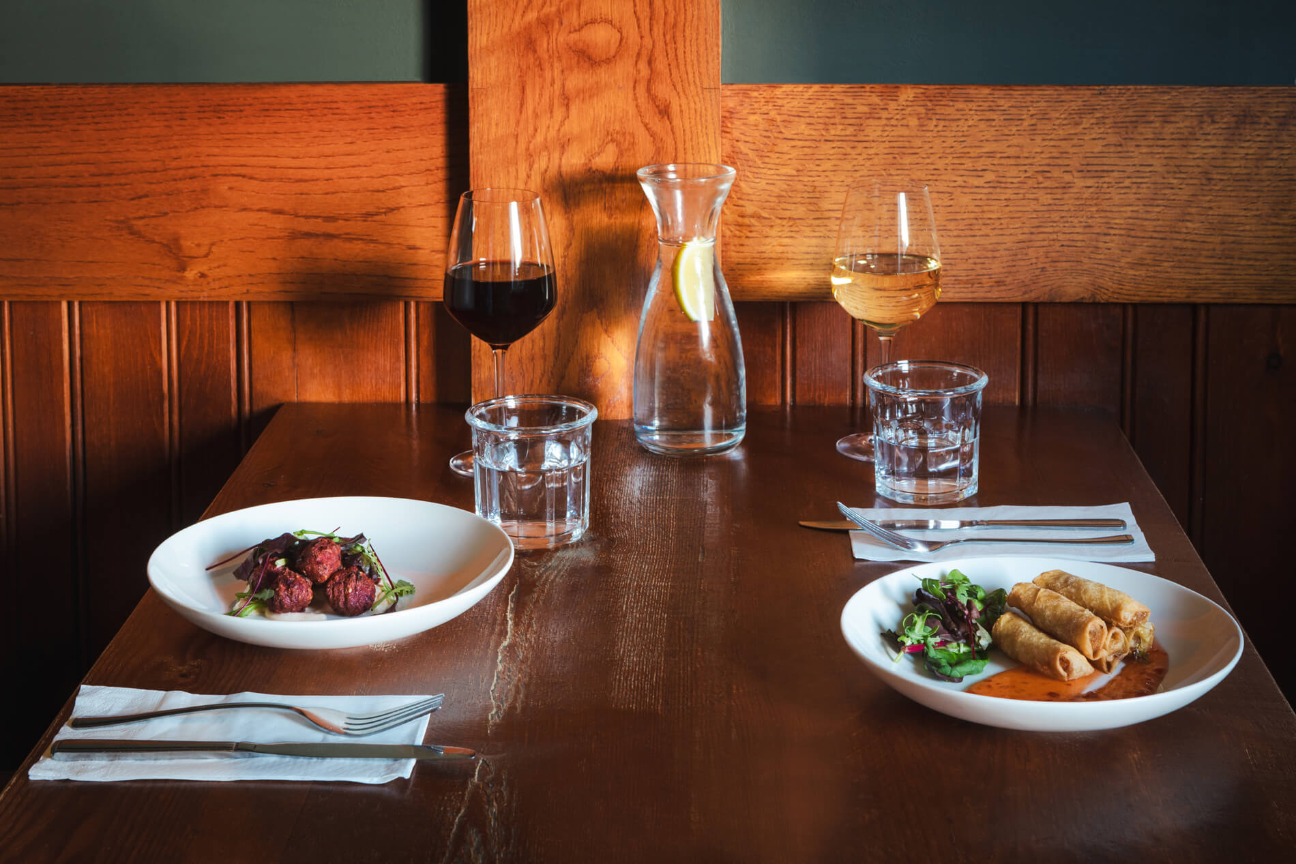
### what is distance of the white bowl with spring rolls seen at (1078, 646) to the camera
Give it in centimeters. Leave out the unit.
99.0

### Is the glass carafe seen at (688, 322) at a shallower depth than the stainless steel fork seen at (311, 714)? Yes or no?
No

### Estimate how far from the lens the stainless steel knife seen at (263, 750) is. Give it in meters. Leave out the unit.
0.919

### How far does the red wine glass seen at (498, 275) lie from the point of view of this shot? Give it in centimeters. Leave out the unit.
138.2

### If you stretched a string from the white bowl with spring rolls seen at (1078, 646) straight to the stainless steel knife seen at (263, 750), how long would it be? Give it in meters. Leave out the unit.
0.456

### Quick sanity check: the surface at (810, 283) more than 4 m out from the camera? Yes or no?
No

